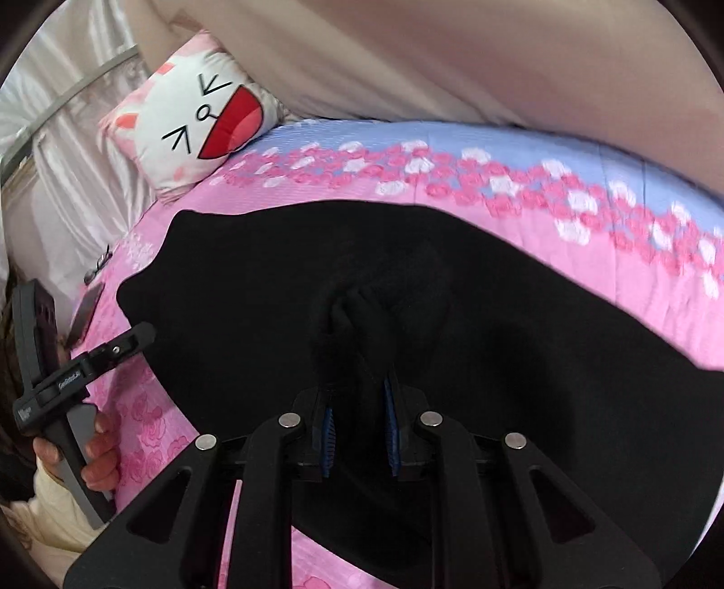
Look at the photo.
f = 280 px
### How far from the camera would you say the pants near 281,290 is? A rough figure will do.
Depth: 222 mm.

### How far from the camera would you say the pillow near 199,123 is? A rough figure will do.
Depth: 432 mm.

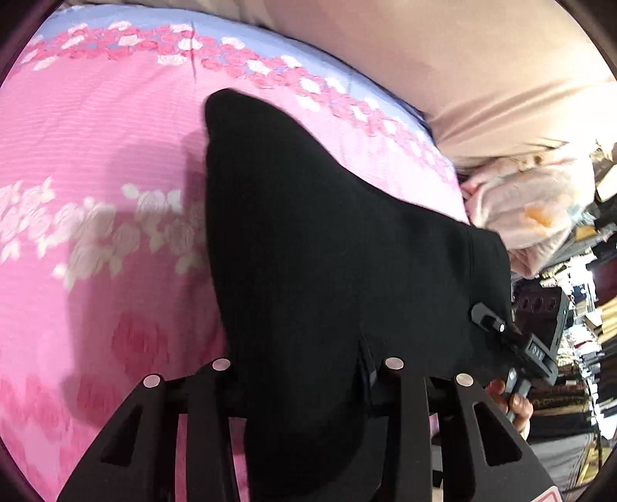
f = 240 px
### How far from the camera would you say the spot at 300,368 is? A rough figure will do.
Depth: 89 mm.

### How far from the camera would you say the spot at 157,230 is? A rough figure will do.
Depth: 138 mm.

